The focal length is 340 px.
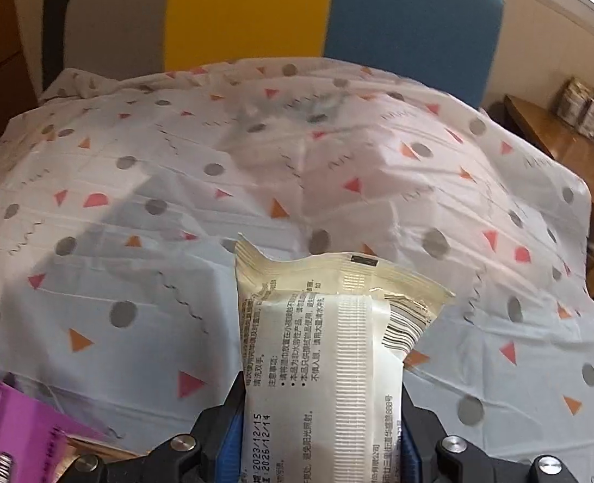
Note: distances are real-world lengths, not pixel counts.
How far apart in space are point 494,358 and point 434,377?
0.259 ft

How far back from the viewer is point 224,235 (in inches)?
15.57

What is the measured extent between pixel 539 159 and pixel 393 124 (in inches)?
11.86

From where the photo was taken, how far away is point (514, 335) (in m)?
0.310

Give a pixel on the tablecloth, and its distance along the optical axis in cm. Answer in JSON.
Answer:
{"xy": [107, 237], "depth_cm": 37.2}

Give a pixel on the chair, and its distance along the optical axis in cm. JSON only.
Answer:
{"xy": [325, 3], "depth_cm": 59.0}

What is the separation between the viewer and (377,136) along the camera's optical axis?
17.16 inches

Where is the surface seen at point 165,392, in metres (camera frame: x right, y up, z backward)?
(-0.121, -0.130, -0.260)

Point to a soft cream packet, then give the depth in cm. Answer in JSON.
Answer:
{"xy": [325, 373], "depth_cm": 8.9}

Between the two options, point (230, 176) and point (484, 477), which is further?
point (230, 176)

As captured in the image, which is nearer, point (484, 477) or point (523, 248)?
point (484, 477)

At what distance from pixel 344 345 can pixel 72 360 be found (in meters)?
0.307

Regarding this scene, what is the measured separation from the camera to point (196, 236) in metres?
0.385

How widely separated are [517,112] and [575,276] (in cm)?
57.5

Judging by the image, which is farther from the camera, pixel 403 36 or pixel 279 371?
pixel 403 36

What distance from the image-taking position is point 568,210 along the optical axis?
1.560 feet

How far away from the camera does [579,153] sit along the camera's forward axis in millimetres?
666

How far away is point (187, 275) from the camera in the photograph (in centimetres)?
32.3

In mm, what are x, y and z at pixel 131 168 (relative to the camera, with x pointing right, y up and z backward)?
(-242, 114, -441)

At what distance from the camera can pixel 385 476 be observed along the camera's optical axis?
2.89 inches
